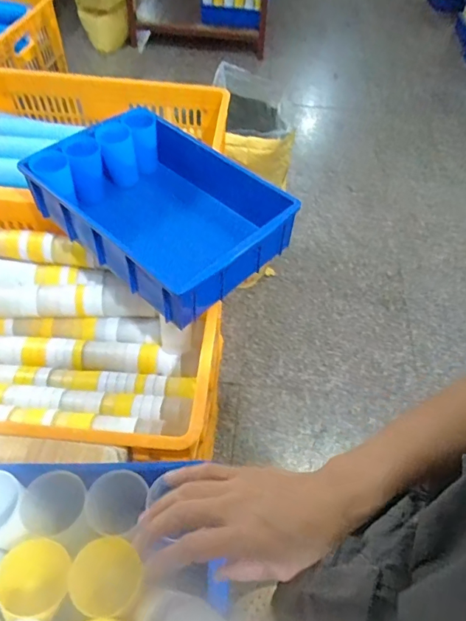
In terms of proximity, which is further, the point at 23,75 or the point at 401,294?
the point at 401,294

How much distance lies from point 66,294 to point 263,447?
30.44 inches

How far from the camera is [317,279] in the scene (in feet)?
5.782

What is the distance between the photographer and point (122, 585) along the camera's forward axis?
0.418 m

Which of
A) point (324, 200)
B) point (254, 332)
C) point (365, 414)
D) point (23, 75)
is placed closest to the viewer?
point (23, 75)

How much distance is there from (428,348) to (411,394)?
0.692 ft

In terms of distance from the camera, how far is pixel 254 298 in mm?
1679

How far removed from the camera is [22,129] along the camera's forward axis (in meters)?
1.176

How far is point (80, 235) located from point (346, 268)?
1267 mm

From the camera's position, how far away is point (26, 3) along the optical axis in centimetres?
150.0

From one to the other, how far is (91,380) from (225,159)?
1.496ft

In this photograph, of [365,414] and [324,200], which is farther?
[324,200]

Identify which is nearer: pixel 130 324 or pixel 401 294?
pixel 130 324

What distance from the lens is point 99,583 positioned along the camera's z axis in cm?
41.6

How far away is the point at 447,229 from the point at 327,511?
193.4 cm

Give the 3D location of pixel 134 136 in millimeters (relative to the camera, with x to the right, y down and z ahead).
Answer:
(-181, -319, 850)

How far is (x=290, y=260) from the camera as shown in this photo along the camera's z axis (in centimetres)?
180.7

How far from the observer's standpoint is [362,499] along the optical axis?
0.354 metres

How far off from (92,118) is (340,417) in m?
1.139

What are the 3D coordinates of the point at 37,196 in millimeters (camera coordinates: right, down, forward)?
(-340, -199, 807)

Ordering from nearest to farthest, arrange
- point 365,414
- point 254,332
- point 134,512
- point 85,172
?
1. point 134,512
2. point 85,172
3. point 365,414
4. point 254,332

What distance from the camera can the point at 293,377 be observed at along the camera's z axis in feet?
4.951

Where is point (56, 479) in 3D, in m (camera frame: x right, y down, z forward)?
(-0.177, 0.170, 0.465)
